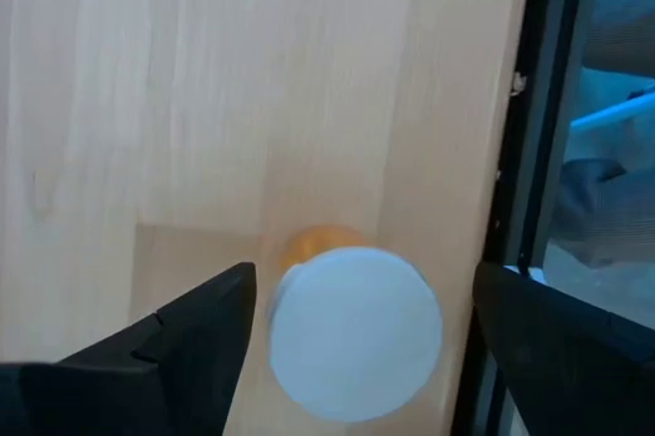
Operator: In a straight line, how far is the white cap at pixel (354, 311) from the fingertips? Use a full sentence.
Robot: The white cap at pixel (354, 311) sits 1.3 centimeters from the gripper's fingertips.
